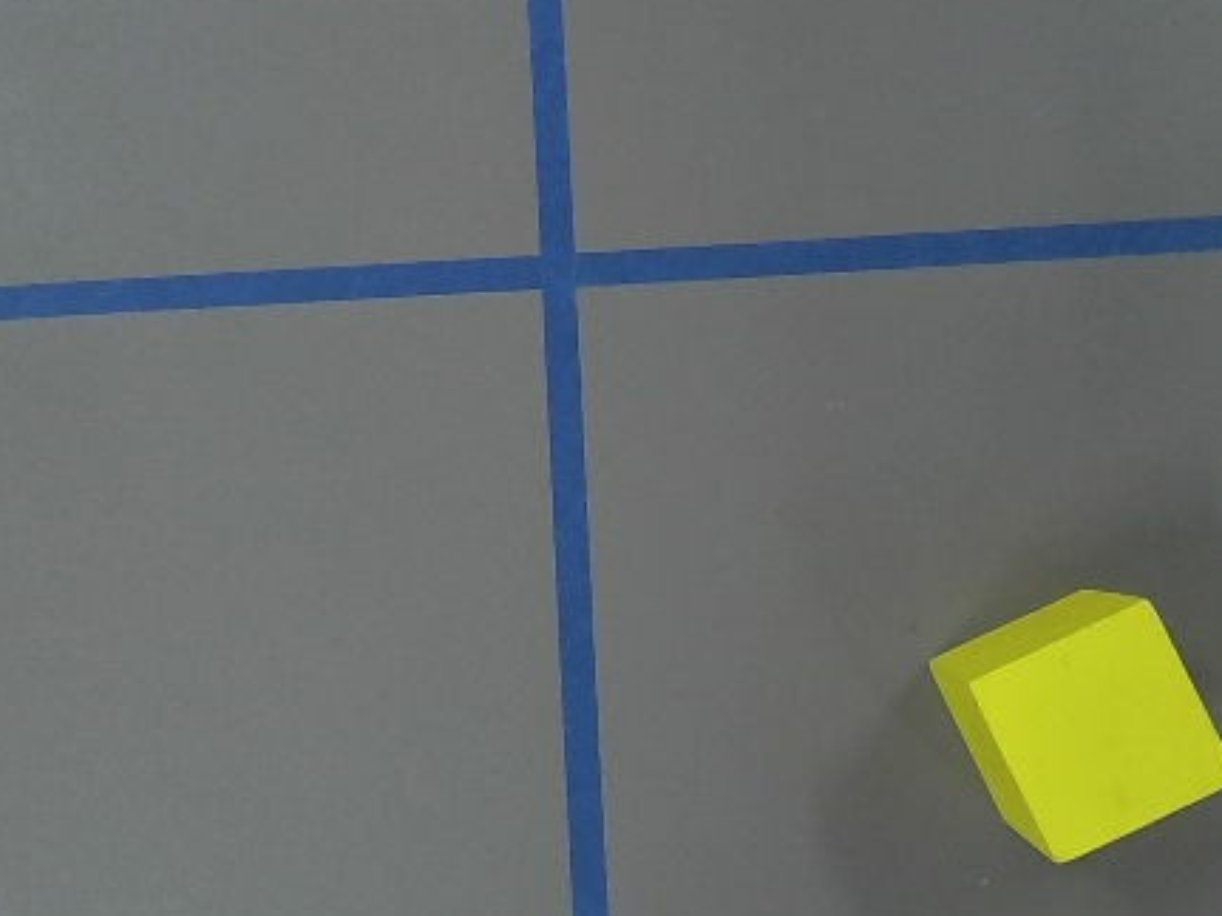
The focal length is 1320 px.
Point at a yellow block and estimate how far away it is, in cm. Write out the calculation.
Location: (1081, 727)
Edges: (1029, 613), (1138, 831)
Span in the image = sqrt((1138 - 1029)^2 + (831 - 613)^2) = 244 px
Physical span ≈ 6.3 cm
Distance from the camera = focal length * physical span / span in the image = 1320 * 6.3 / 244 = 34.1 cm
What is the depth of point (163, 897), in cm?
37.3
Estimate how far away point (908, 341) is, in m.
0.376
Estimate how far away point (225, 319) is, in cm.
38.2
